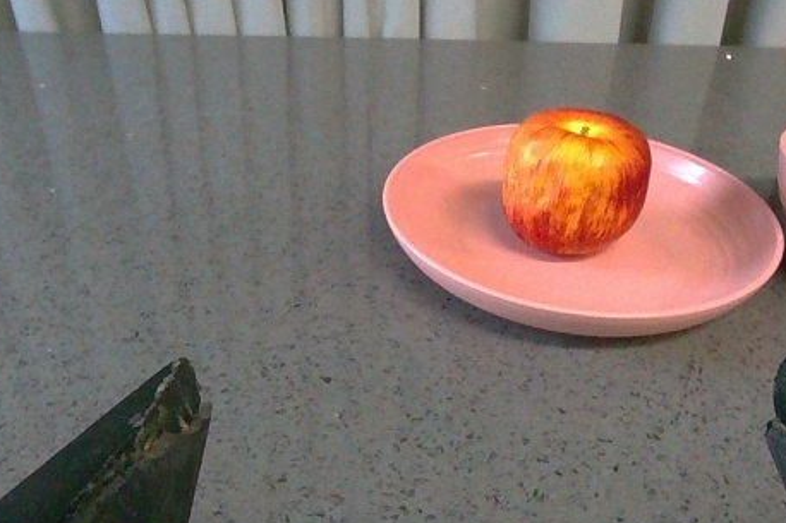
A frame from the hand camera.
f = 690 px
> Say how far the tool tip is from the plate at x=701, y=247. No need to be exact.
It measures 28cm.
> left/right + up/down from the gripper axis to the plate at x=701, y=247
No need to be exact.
You'd move 14cm to the right and 12cm down.
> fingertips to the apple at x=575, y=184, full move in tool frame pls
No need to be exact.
Move 6cm to the right, 7cm down and 20cm forward.
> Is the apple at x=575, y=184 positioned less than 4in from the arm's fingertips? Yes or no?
No
